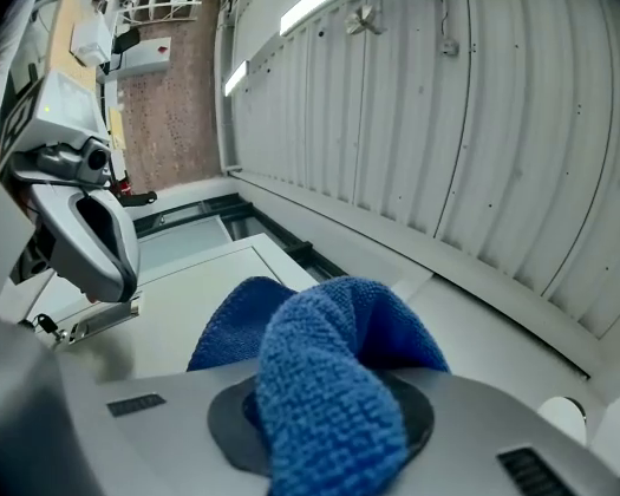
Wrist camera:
The depth at the surface at (426,106) is 0.76 m.
From the surface at (332,230) to the surface at (432,202) it is 0.74 m.
The camera is separated from the surface at (332,230) by 1.37 m.
Of the surface at (268,202) and the surface at (441,142), the camera is closer to the surface at (441,142).
Of the surface at (432,202) and the surface at (274,169), the one with the larger depth is the surface at (274,169).
As far as I can tell, the surface at (273,230) is 2.30 m from the camera.
